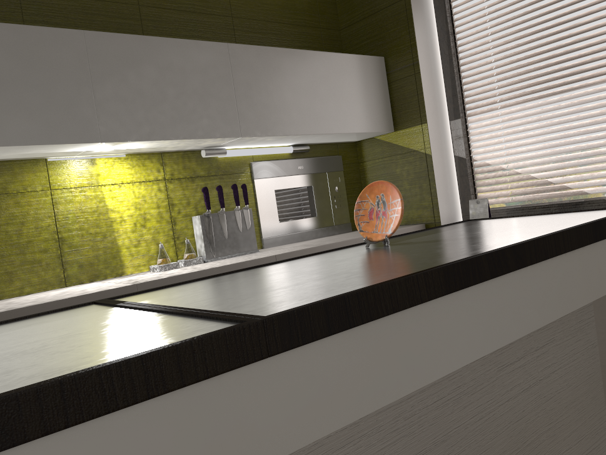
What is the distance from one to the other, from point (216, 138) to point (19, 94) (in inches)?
31.5

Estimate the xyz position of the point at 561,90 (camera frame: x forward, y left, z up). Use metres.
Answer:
(2.66, -1.24, 0.66)

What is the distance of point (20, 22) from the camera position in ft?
7.49

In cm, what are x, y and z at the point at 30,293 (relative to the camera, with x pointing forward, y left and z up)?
(224, 110, -27)

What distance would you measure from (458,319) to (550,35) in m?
2.14

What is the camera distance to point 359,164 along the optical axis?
347cm

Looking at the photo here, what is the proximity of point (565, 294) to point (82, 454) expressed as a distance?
111 centimetres

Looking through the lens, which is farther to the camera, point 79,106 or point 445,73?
point 445,73

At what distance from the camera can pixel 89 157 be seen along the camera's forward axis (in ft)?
7.94

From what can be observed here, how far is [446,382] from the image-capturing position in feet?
4.37

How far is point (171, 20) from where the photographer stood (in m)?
2.72

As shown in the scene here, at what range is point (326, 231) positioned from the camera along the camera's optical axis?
3.25 m

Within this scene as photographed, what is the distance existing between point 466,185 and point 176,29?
174cm

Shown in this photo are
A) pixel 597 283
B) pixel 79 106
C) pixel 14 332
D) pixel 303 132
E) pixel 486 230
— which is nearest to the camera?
pixel 14 332

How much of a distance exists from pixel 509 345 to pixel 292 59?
180 cm

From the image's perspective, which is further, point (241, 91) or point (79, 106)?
point (241, 91)

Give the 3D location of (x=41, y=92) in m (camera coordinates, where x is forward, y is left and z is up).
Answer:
(2.00, 0.94, 0.49)

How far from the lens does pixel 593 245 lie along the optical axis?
1.41 meters

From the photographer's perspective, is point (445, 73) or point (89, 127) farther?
point (445, 73)

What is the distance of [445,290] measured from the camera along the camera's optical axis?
3.32 feet

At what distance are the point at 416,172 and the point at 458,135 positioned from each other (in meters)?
0.30

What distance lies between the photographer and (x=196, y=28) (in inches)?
110

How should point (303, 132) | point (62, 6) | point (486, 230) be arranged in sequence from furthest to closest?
point (303, 132) > point (62, 6) > point (486, 230)
